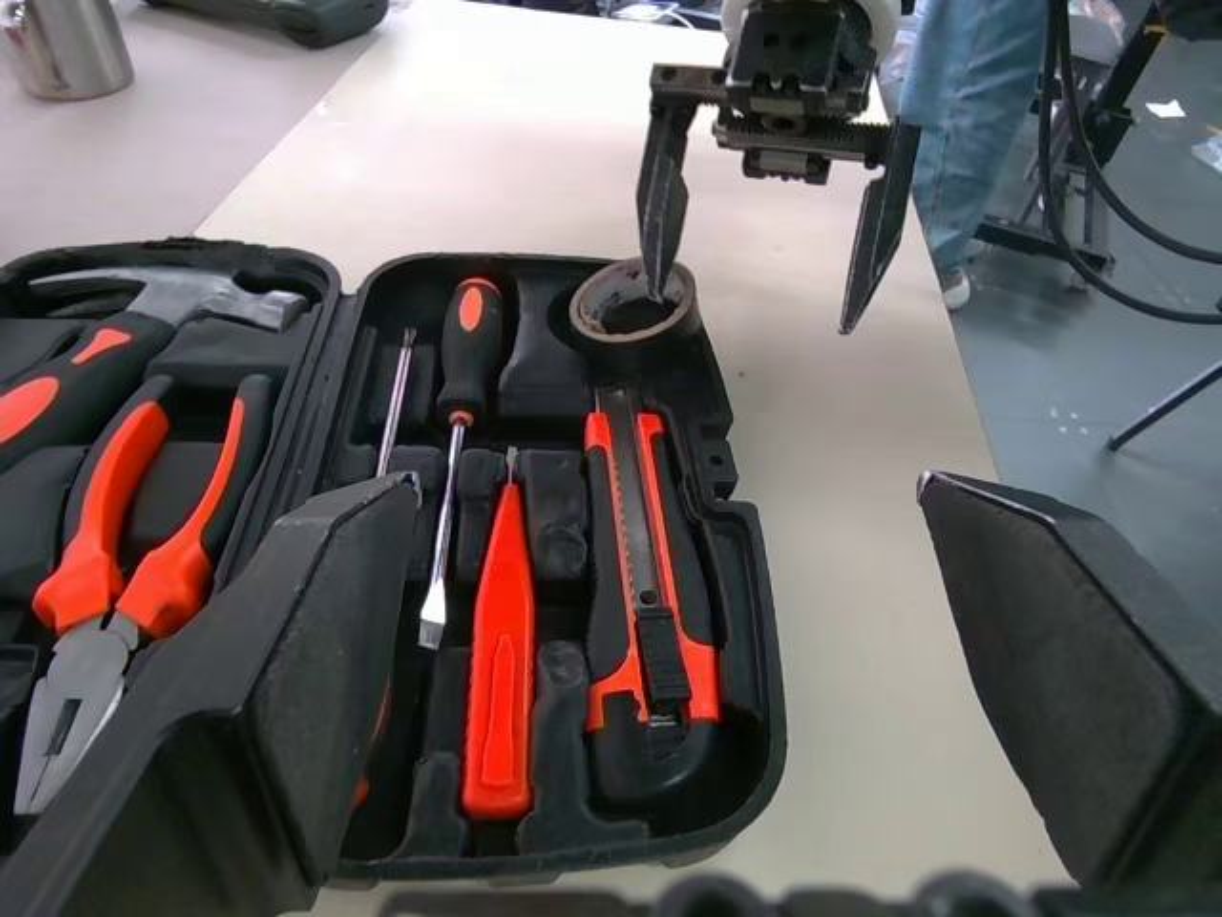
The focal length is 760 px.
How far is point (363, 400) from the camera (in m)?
0.27
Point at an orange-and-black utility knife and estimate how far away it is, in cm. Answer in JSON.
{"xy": [655, 705], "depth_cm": 20.3}
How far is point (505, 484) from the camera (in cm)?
25.5
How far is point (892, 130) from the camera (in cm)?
26.0
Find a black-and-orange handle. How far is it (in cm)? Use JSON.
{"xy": [65, 400], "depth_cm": 25.3}
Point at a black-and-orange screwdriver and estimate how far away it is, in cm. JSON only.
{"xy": [472, 319], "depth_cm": 30.4}
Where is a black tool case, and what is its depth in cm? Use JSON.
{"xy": [294, 702], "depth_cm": 6.5}
